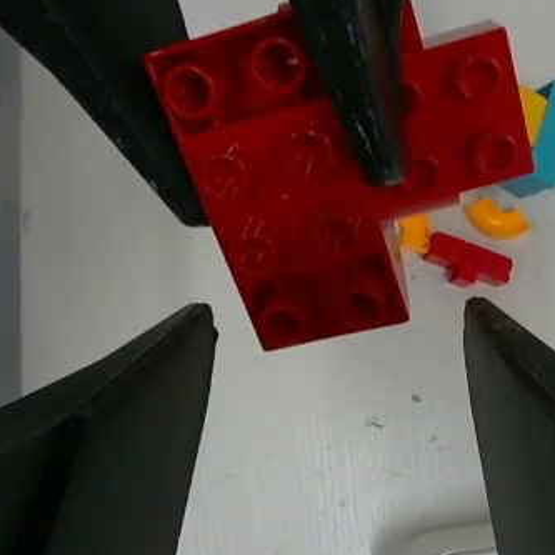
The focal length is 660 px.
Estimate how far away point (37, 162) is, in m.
0.356
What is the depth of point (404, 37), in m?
0.126
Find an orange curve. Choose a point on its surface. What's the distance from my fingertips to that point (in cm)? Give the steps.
Where the fingertips would meet: pixel (338, 317), depth ≈ 14.9 cm
Orange curve: pixel (499, 219), depth ≈ 40.7 cm
Forward = object depth − fingertip depth = 40.7 − 14.9 = 25.8 cm
Right of the fingertips ≈ 9.0 cm
Down from the fingertips ≈ -2.7 cm
Straight-line distance = √(forward² + right² + down²) = √(25.8² + 9.0² + (-2.7)²) = 27.5 cm
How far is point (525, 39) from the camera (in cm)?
45.4
